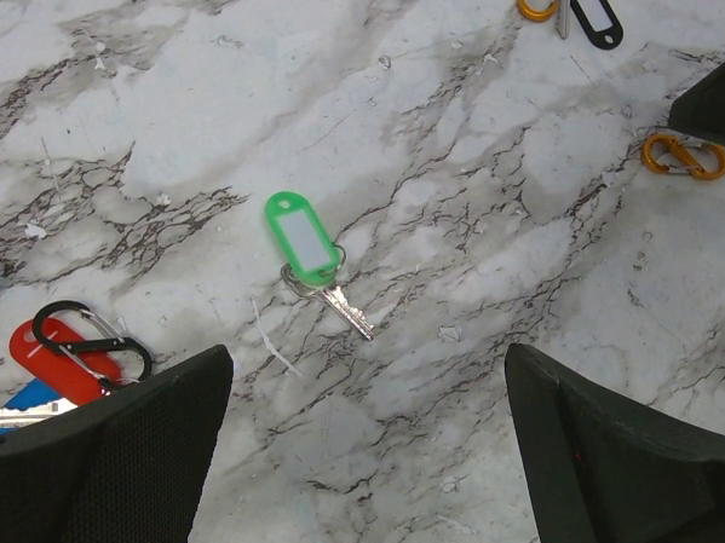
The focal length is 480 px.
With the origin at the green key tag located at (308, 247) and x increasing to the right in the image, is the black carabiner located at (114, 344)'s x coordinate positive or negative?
negative
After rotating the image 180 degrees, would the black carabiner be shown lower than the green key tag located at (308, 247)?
no
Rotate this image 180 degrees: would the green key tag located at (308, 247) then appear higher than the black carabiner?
no
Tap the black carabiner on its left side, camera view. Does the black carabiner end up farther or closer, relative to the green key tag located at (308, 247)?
closer
